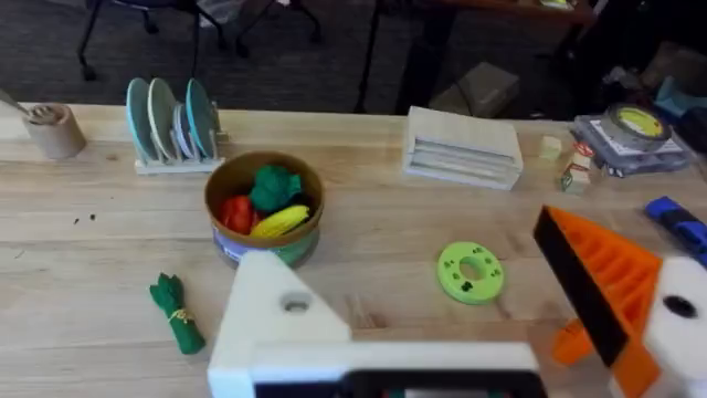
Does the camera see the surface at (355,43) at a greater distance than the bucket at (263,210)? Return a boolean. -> true
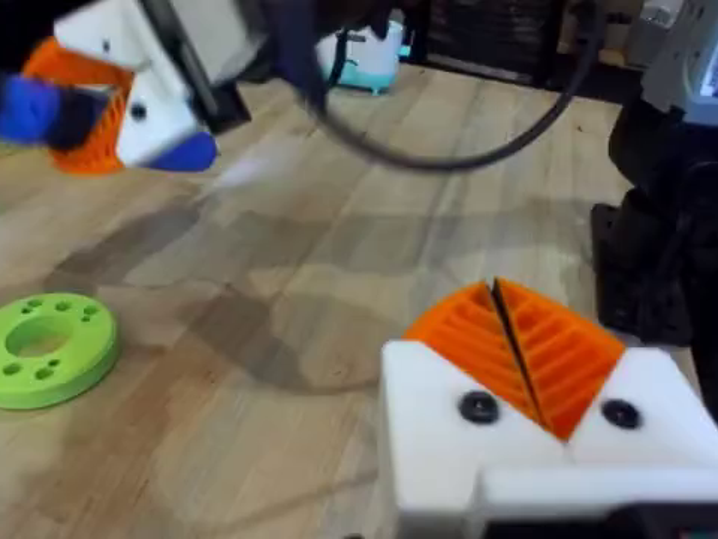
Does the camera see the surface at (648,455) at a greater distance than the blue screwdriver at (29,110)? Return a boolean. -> false
